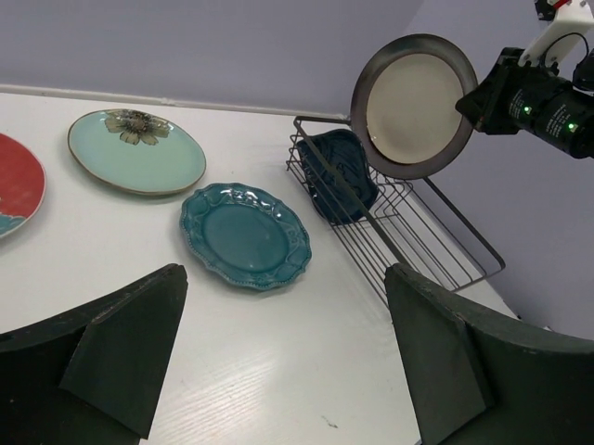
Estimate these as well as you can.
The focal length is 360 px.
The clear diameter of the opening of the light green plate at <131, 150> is 179 millimeters.
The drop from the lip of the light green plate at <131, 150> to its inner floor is 12 millimeters.
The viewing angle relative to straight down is 51°.
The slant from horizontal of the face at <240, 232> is 1°.
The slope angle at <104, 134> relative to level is 8°.
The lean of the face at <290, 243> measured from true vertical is 66°.
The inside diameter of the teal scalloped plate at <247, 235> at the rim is 180 millimeters.
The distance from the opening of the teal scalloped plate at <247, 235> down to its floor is 16 millimeters.
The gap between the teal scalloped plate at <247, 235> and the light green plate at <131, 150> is 19 millimeters.
